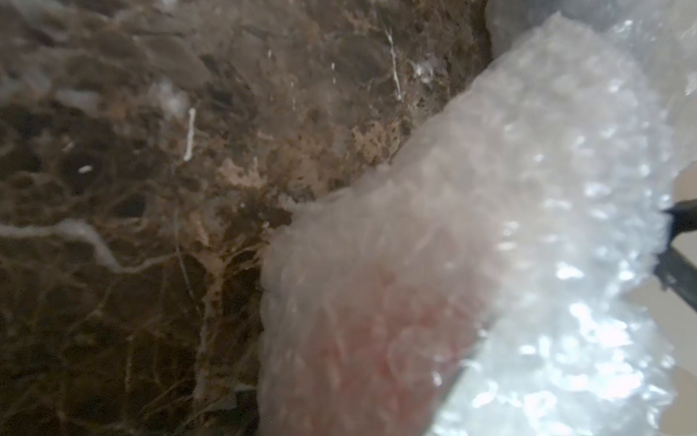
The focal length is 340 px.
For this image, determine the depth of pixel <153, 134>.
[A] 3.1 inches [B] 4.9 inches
[A]
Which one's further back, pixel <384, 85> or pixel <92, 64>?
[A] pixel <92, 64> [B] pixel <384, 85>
[B]
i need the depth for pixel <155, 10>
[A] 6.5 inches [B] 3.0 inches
[B]
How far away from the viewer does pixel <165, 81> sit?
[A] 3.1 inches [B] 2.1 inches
[A]
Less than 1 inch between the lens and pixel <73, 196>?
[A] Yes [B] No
[B]
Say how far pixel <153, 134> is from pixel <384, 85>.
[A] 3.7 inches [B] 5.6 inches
[A]
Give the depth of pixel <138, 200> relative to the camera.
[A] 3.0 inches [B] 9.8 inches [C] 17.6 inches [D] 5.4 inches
[A]
